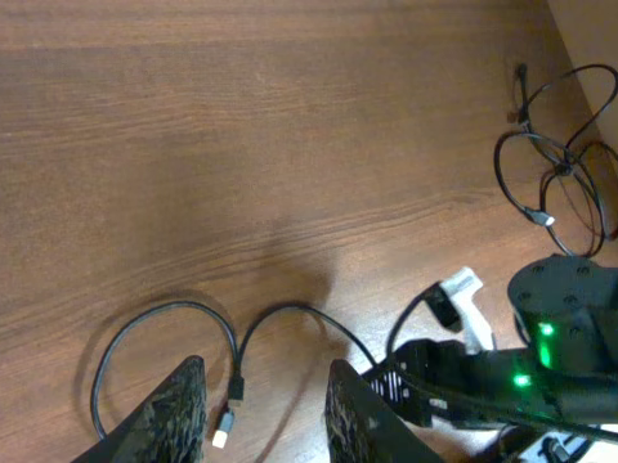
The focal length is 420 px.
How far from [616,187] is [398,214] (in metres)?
0.55

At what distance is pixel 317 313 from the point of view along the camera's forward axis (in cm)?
47.0

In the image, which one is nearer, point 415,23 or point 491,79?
point 415,23

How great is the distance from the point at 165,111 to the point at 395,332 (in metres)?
0.36

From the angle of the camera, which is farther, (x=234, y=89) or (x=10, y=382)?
(x=234, y=89)

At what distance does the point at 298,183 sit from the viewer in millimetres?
498

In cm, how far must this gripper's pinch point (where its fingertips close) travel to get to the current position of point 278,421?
37.0

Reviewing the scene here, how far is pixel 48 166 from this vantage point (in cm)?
36.9

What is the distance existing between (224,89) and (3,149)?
23.5cm

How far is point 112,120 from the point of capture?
1.336 ft

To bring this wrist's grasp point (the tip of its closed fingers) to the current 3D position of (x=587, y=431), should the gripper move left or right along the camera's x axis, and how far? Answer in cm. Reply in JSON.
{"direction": "right", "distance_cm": 19.4}

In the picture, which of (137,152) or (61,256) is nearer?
(61,256)

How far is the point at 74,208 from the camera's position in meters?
0.37

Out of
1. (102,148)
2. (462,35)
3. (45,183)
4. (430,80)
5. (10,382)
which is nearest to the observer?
(10,382)

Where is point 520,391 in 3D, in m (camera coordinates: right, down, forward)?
(0.156, 0.119, 0.320)

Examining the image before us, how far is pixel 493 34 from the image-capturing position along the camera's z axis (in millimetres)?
762

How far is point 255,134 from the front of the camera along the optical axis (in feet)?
1.59

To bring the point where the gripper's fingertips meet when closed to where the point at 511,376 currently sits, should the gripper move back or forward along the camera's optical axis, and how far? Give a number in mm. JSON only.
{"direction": "forward", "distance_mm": 233}

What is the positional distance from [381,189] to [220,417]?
33.7cm

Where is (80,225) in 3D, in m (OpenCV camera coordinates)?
(-0.213, -0.005, 0.372)

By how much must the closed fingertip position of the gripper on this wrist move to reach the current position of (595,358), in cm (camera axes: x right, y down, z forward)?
(18.7, 4.5, 17.9)

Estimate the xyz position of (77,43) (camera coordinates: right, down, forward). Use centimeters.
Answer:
(-23.6, -19.3, 40.6)

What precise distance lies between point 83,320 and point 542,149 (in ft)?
2.48

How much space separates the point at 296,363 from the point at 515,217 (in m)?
0.44

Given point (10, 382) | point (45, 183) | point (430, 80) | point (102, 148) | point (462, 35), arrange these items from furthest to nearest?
point (462, 35) > point (430, 80) > point (102, 148) > point (45, 183) > point (10, 382)

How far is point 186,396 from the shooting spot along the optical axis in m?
0.07

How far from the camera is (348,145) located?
547 mm
